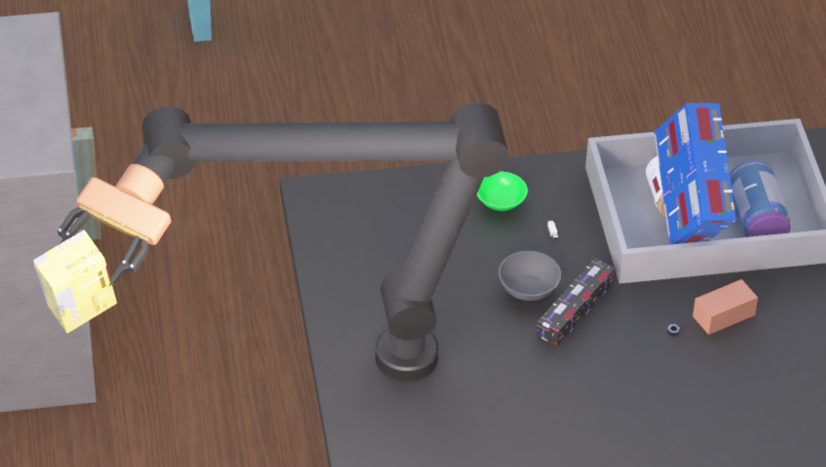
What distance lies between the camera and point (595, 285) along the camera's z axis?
190.51 inches

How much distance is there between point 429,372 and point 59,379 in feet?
4.41

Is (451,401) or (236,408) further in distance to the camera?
(236,408)

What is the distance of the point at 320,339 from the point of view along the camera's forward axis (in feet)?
15.70

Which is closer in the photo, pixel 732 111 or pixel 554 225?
pixel 554 225

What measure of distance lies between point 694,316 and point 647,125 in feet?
5.75

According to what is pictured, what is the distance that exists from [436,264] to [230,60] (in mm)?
2224

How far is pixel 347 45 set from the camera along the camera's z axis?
672.3 centimetres

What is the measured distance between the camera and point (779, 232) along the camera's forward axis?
16.195 ft

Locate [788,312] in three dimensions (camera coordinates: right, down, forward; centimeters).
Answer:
(66.1, 14.0, 485.6)

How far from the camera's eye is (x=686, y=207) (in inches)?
190.66

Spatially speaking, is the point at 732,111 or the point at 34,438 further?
the point at 732,111

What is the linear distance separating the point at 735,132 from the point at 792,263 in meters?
0.30

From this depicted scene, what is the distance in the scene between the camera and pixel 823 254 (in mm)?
4928

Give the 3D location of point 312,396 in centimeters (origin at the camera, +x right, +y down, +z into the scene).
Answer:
(-21.6, 35.0, 591.8)

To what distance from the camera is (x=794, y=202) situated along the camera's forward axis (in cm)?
504.7

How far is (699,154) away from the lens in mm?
4814
